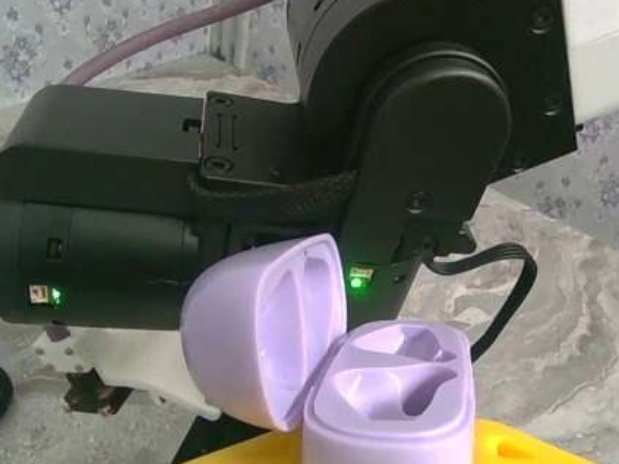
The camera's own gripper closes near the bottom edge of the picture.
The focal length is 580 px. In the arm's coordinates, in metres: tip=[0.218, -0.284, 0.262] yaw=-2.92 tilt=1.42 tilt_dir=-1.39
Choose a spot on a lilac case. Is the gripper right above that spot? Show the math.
Lilac case: at (389, 422)
Spot straight below the gripper: (389, 455)
Gap right in the image: about -0.007 m
Gap up in the image: about -0.016 m (measured in the arm's xy plane; from this camera angle, the point appears above the landing spot)
Image right, in the arm's axes = (cos(yaw), sin(yaw)) = (cos(-2.92), sin(-2.92)) = (-0.976, -0.220)
Image up, in the arm's axes = (-sin(yaw), cos(yaw)) = (0.220, -0.976)
Move = gap right * image right + gap up * image up = -0.007 * (-0.976, -0.220) + (-0.016) * (0.220, -0.976) = (0.003, 0.017) m
Goal = tip + move = (0.218, -0.284) + (0.003, 0.017) = (0.221, -0.267) m
Distance to move = sqrt(0.003^2 + 0.017^2) = 0.017 m
Lined up (within 0.02 m)? 0.017 < 0.02, so yes
